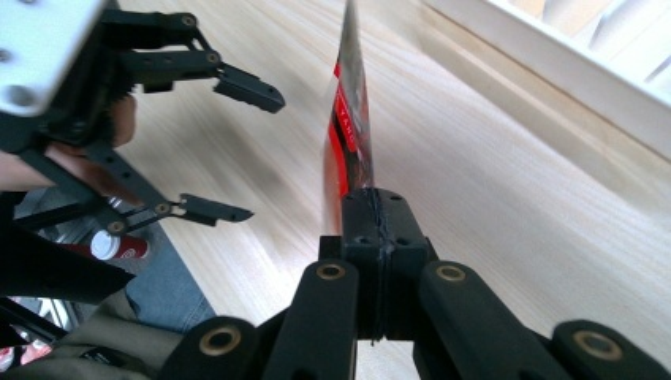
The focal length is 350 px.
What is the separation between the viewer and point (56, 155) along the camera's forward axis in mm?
164

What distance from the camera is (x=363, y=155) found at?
114 mm

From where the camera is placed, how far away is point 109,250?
1.149 metres

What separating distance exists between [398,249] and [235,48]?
0.923 feet

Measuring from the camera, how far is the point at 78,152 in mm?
168

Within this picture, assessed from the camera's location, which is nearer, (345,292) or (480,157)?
(345,292)

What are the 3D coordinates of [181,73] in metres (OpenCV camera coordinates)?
(-0.084, -0.064, 0.188)

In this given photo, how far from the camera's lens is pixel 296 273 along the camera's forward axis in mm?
229

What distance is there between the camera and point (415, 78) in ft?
0.768

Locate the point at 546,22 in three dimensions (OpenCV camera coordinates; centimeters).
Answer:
(13.1, -10.3, 21.1)

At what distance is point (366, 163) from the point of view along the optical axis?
0.114 m

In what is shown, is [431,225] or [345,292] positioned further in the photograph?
[431,225]

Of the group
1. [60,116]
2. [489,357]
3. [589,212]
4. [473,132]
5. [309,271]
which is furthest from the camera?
[473,132]

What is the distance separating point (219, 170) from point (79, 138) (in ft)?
0.382

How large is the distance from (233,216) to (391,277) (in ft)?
0.447

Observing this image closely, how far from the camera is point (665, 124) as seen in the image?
15.1cm

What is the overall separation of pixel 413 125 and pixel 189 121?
0.632 ft
